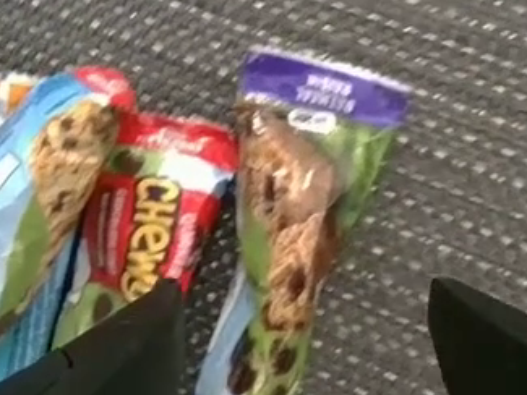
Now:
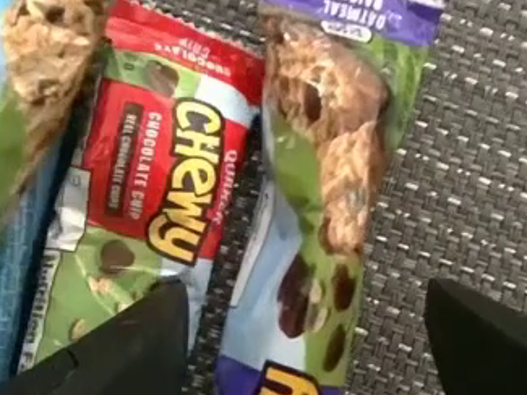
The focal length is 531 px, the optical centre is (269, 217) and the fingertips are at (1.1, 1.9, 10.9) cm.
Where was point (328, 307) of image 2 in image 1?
[266, 372]
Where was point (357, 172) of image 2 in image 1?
[301, 259]
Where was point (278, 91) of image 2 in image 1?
[244, 179]
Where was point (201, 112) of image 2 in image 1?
[162, 185]
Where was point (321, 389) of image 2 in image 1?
out of view
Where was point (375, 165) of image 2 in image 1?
[322, 250]
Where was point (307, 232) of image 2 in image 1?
[255, 309]
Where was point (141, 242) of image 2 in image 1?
[117, 293]
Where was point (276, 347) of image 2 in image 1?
out of view
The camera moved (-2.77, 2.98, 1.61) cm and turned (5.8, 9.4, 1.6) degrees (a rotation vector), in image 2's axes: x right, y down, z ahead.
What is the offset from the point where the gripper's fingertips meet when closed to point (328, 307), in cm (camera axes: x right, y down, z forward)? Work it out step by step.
Match in image 1: (266, 372)
Lens distortion: small
Corrected for the turn = (266, 372) rotated by (-5.8, -9.4, -1.6) degrees = (182, 436)
Parallax in x = 182 - 328 = -146 px
Pixels from centre = 182 - 269 = -87 px
Depth = (focal length * move right - pixels from centre * move ahead) / parallax = (531 * (-2.77) - (-87) * 1.61) / (-146) = (-1470.87 - (-140.07)) / (-146) = -1330.8 / (-146) = 9.1 cm
Right of the camera = (x - centre x) * depth / focal length = (328 - 269) * 9.1 / 531 = 1.0 cm
Down from the camera = (y - centre y) * depth / focal length = (307 - 217) * 9.1 / 531 = 1.5 cm
From the fingertips = (right, down, depth) - fingertips = (1.0, 1.5, 9.1) - (1.1, 1.9, 10.9) = (-0.1, -0.4, -1.8) cm
Would closing now pinch that exact spot? yes
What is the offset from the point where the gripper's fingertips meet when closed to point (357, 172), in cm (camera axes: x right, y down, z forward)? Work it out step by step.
Match in image 1: (301, 259)
Lens distortion: small
Corrected for the turn = (301, 259) rotated by (-5.8, -9.4, -1.6) degrees = (215, 314)
Parallax in x = 215 - 357 = -142 px
Pixels from centre = 215 - 269 = -54 px
Depth = (focal length * move right - pixels from centre * move ahead) / parallax = (531 * (-2.77) - (-54) * 1.61) / (-142) = (-1470.87 - (-86.94)) / (-142) = -1383.93 / (-142) = 9.7 cm
Right of the camera = (x - centre x) * depth / focal length = (357 - 269) * 9.7 / 531 = 1.6 cm
Down from the camera = (y - centre y) * depth / focal length = (172 - 217) * 9.7 / 531 = -0.8 cm
From the fingertips = (right, down, depth) - fingertips = (1.6, -0.8, 9.7) - (1.1, 1.9, 10.9) = (0.5, -2.7, -1.2) cm
Would closing now pinch that exact spot? no
